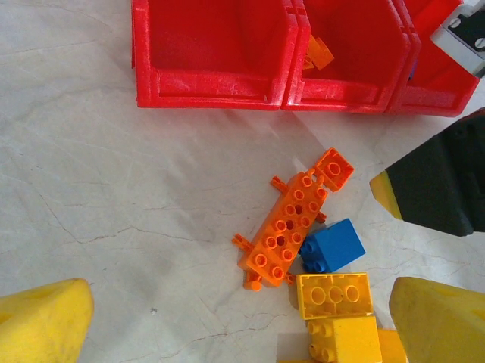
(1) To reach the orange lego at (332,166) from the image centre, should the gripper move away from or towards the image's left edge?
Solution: away from
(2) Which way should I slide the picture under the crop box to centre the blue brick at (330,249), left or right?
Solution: left
